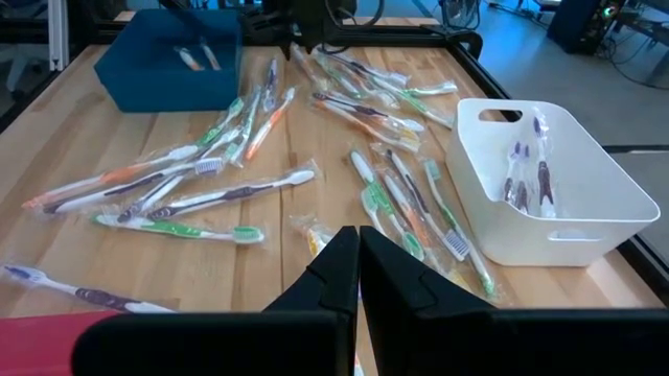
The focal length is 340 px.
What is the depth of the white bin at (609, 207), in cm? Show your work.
Physical size ≈ 21.2 cm
Edge pixels: (458, 111), (598, 258)
Size in the image = √((598 - 458)² + (258 - 111)²) = 203 px
Distance = focal length × physical size / size in the image = 340 × 21.2 / 203 = 35.5 cm
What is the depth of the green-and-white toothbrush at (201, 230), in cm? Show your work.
Physical size ≈ 17.2 cm
Edge pixels: (96, 222), (264, 236)
Size in the image = √((264 - 96)² + (236 - 222)²) = 169 px
Distance = focal length × physical size / size in the image = 340 × 17.2 / 169 = 34.6 cm
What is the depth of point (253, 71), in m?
0.60
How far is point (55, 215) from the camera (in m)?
0.35
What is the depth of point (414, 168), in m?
0.43
